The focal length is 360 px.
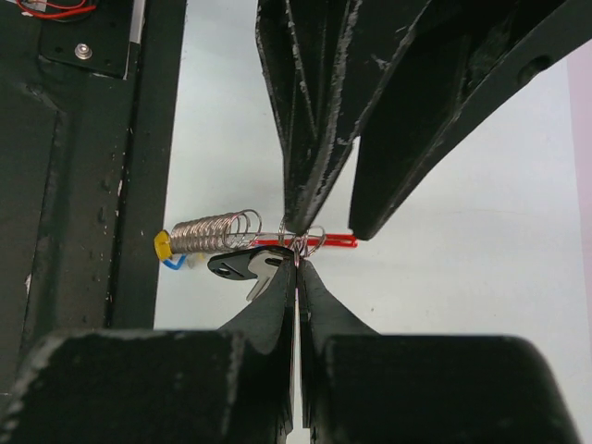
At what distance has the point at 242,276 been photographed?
0.181m

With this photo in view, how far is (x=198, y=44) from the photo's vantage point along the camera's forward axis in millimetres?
400

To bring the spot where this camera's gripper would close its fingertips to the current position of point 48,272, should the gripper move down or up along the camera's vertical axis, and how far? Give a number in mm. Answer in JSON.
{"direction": "down", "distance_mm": 25}

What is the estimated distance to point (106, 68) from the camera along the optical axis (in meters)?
0.347

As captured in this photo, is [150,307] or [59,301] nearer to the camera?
[59,301]

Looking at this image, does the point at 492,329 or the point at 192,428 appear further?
the point at 492,329

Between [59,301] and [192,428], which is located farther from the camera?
[59,301]

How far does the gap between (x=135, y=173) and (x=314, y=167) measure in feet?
0.969

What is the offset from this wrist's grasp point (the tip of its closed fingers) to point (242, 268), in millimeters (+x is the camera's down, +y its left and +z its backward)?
(5, 27, -27)

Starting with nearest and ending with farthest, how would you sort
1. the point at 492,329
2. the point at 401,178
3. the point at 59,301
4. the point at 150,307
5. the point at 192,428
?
the point at 192,428 → the point at 401,178 → the point at 59,301 → the point at 150,307 → the point at 492,329

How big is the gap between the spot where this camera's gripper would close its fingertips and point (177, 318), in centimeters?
25.0

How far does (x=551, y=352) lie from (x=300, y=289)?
649 millimetres

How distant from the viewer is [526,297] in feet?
1.876

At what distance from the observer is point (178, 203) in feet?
1.213

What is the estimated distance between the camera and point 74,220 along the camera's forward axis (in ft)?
1.061

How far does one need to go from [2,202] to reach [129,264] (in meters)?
0.114

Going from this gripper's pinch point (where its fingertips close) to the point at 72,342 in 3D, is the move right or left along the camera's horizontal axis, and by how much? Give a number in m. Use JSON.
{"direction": "left", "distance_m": 0.020}

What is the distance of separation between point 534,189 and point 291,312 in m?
0.670

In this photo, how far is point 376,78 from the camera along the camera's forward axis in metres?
0.100

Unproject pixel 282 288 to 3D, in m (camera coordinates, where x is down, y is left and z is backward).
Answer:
(0.019, 0.005, -0.107)

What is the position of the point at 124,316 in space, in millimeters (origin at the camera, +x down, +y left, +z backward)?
(87, 165, -337)

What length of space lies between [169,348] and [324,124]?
3.42 inches

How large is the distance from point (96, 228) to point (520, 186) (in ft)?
2.047

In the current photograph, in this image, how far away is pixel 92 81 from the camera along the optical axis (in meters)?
0.344

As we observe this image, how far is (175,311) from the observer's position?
35.5 centimetres

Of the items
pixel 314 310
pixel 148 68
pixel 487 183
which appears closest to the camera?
pixel 314 310

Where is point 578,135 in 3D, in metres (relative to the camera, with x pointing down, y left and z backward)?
(-0.168, -0.526, -0.675)
